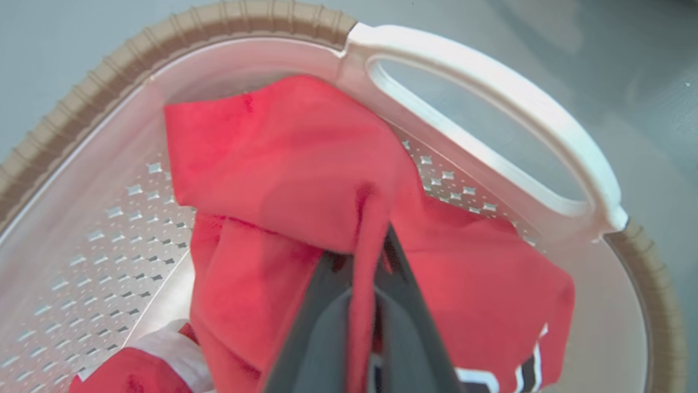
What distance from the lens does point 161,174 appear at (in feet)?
0.529

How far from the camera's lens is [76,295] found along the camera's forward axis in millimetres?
161

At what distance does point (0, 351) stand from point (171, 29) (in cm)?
13.9

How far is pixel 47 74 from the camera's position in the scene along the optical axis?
0.245 metres

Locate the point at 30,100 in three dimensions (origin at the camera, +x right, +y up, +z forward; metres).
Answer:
(-0.208, 0.063, 0.241)

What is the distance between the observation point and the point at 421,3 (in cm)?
28.9

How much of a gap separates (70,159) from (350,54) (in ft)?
0.330

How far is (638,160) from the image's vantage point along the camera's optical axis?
28.8cm

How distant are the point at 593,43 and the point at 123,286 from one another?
0.370m

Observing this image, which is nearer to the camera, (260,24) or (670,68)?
(260,24)

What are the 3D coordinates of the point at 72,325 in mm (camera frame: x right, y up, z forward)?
(-125, -58, 166)

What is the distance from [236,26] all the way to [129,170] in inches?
2.75

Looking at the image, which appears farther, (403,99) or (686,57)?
(686,57)

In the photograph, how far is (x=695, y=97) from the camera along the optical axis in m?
0.301

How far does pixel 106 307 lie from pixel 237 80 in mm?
128

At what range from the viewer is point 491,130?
27.3cm

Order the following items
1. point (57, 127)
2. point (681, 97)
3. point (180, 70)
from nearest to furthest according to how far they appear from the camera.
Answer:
1. point (57, 127)
2. point (180, 70)
3. point (681, 97)

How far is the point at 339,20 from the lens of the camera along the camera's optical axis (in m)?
0.129

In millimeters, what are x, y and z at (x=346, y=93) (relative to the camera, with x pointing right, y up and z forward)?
(-1, 39, 142)

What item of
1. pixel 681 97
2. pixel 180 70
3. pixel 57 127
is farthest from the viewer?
pixel 681 97

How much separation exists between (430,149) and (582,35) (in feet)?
0.812

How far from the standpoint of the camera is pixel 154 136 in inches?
5.76

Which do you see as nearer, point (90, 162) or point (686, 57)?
point (90, 162)
